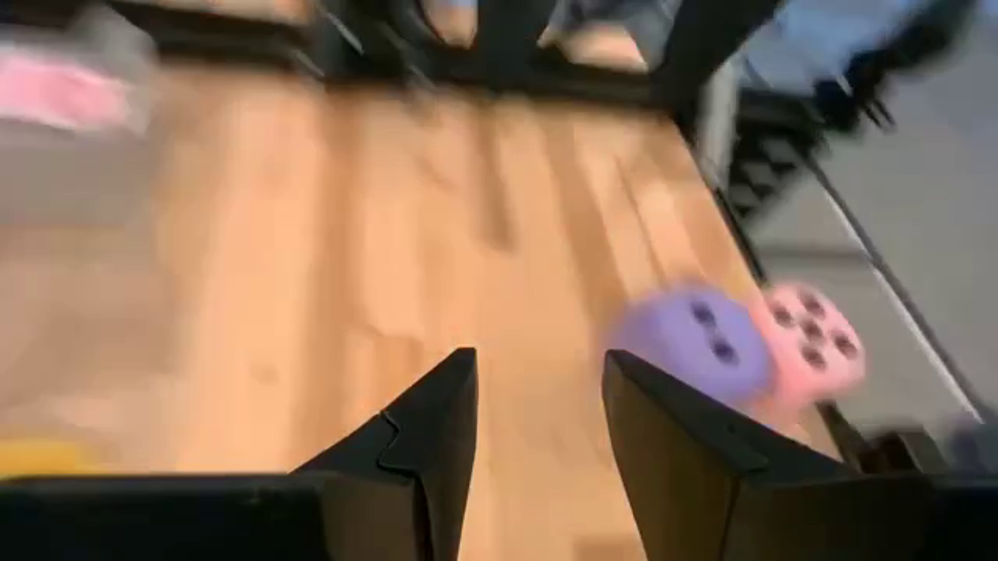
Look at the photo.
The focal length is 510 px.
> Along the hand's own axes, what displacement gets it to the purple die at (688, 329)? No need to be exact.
right 4 inches, down 3 inches and forward 8 inches
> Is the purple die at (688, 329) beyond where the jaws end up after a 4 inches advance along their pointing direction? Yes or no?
yes
